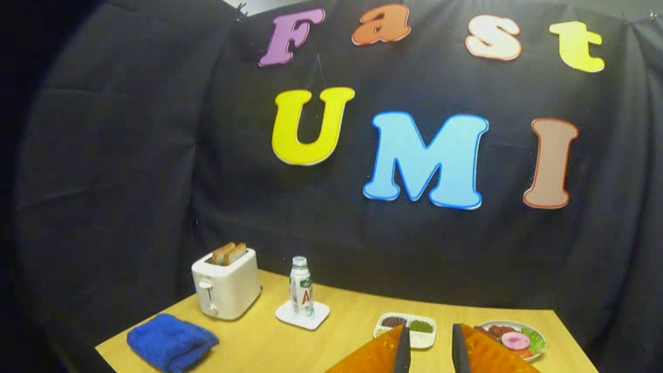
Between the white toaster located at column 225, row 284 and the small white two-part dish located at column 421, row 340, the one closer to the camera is the small white two-part dish.
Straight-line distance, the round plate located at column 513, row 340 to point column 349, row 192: 26.3 inches.
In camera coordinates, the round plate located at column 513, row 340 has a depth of 18.8 inches.
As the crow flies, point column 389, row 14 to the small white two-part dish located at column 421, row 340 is 47.4 inches.
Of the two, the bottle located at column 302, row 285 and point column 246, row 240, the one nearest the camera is the bottle located at column 302, row 285.
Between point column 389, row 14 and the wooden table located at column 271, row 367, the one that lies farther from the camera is point column 389, row 14.
